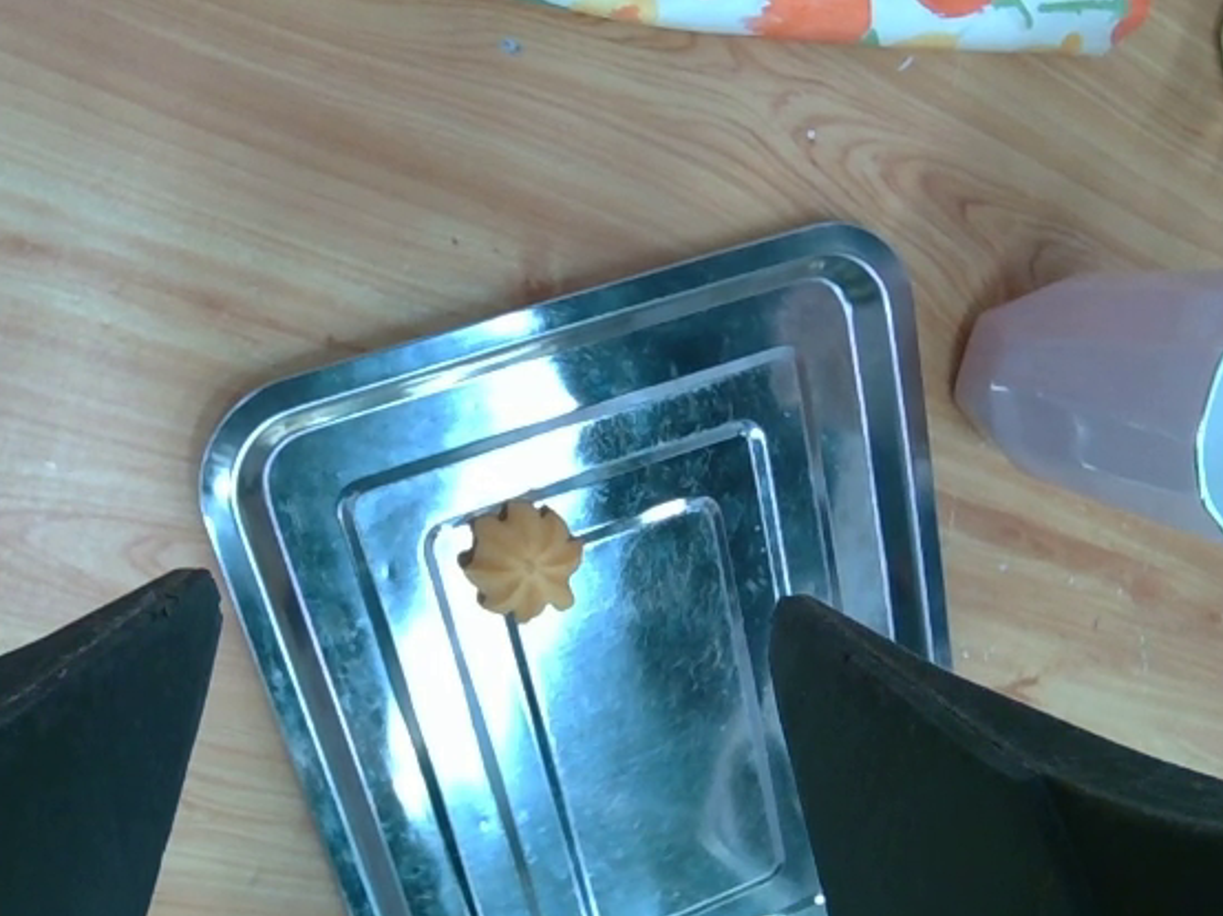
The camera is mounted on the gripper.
To pick up the brown pastry at pixel (522, 563), how wide is it across? Give it in inches. Reply in plain English. Answer: Roughly 1.5in.
